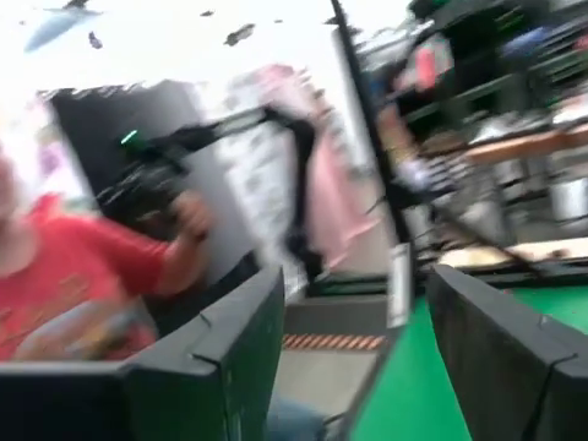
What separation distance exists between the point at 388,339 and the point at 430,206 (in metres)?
0.246

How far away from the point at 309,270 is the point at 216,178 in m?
2.095

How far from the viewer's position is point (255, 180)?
3112 mm

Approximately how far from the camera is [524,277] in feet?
2.147

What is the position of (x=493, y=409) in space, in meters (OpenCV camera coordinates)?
(0.038, 0.036, 0.073)

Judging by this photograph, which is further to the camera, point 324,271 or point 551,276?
point 324,271

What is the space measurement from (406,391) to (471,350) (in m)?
0.506

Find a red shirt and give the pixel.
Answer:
(25,305)

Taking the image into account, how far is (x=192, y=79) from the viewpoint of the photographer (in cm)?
283.8

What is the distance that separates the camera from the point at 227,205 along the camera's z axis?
9.511 feet

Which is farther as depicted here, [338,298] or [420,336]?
[338,298]

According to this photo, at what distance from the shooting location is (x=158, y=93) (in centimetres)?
259.9

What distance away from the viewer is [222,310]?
0.254 feet

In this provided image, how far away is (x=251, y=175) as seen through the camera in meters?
3.098

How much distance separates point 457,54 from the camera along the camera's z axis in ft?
1.267

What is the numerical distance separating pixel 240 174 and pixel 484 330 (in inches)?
118.30

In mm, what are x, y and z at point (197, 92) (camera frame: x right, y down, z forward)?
(-677, -908, 2841)

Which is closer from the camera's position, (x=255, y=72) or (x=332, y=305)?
(x=332, y=305)
